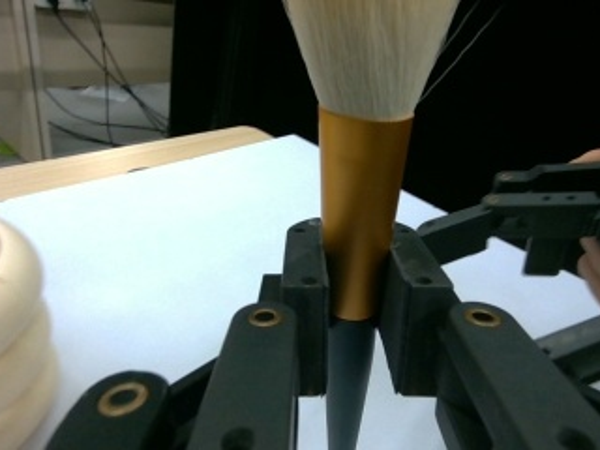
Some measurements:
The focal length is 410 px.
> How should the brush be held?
By the handle, avoiding the bristles
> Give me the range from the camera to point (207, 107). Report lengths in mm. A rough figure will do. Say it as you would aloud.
One thousand four hundred eighty-three millimetres.
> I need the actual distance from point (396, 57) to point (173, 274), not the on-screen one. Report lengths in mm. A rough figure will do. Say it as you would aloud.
Two hundred ninety-four millimetres.
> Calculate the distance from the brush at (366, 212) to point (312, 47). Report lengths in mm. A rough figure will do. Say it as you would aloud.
Thirty-three millimetres.
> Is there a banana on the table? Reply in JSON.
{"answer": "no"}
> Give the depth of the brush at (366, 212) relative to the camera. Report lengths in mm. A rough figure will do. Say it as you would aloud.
Eighty-three millimetres.
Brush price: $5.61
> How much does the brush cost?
The brush costs $5.61.
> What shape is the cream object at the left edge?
Stacked, rounded rings
